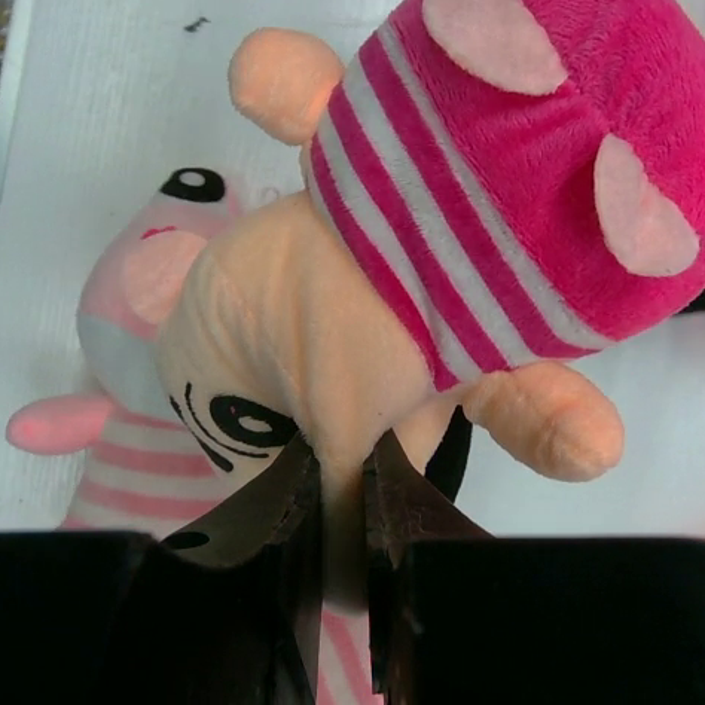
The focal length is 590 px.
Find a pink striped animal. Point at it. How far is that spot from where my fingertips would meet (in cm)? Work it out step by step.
Where the fingertips would meet: pixel (348, 428), depth ≈ 14.9 cm
Pink striped animal: pixel (530, 161), depth ≈ 10.5 cm
Forward = object depth - fingertip depth = 10.5 - 14.9 = -4.4 cm
Right of the fingertips ≈ 3.4 cm
Down from the fingertips ≈ -5.3 cm
Straight-line distance = sqrt(forward^2 + right^2 + down^2) = sqrt((-4.4)^2 + 3.4^2 + (-5.3)^2) = 7.7 cm
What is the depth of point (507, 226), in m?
0.11
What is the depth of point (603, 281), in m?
0.11
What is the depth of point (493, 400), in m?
0.13
